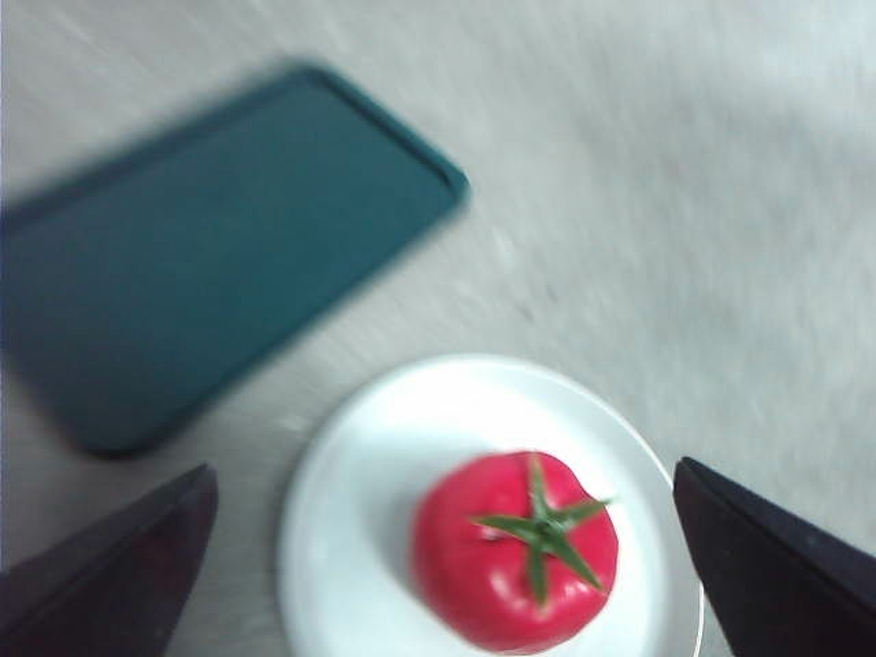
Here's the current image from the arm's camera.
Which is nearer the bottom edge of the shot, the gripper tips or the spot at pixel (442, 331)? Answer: the gripper tips
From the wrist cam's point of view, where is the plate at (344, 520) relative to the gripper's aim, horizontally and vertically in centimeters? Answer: 4.8 cm to the left and 10.9 cm down
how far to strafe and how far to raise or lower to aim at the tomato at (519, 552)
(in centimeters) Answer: 2.6 cm to the right and 8.9 cm down
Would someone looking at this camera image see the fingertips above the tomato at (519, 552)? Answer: yes
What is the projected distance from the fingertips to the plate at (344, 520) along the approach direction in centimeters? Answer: about 12.8 cm
